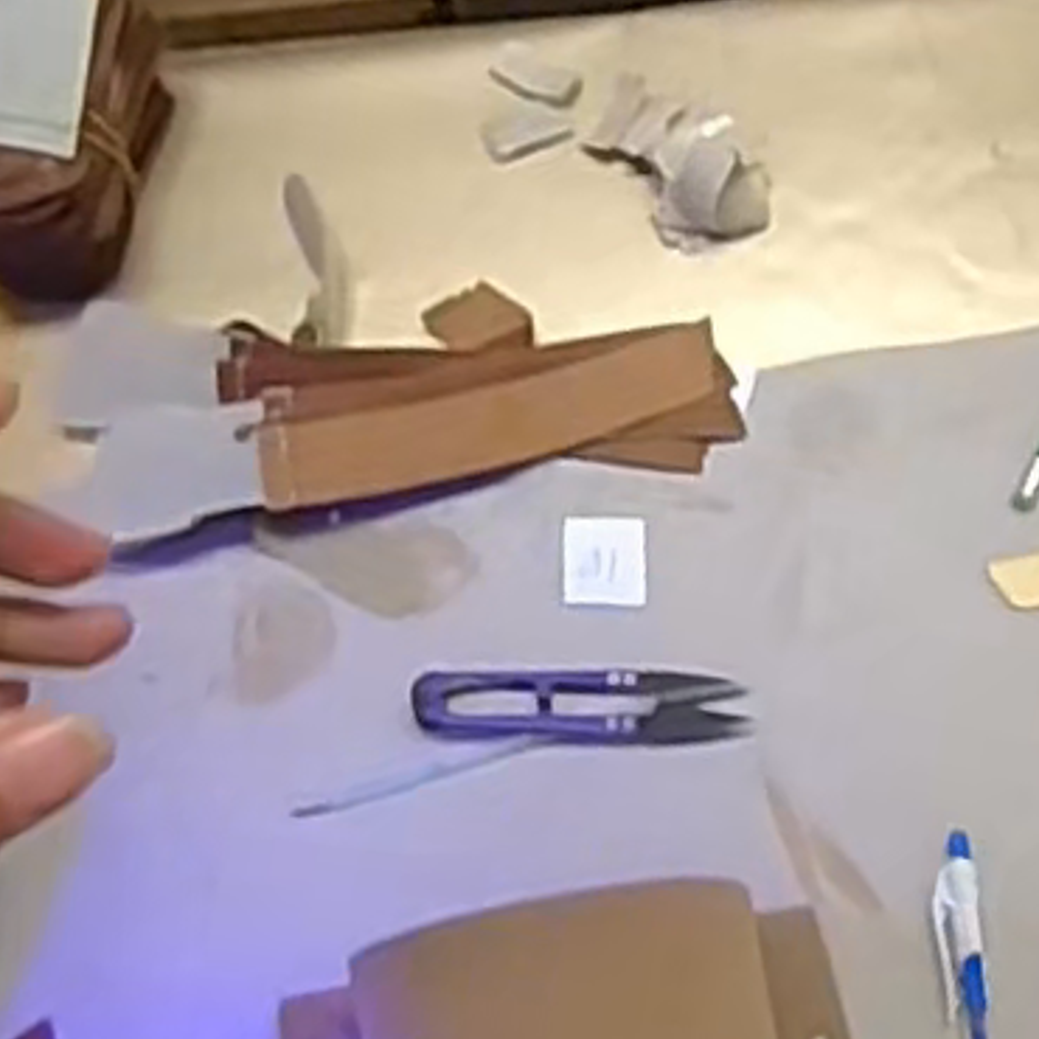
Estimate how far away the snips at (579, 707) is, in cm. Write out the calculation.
Endpoints: (410, 707), (743, 707)
Real size ≈ 10.4 cm
Apparent size = 743 − 410 = 333 px
Focal length ≈ 1640 px
Depth = focal length × real size / apparent size = 1640 × 10.4 / 333 = 51.2 cm
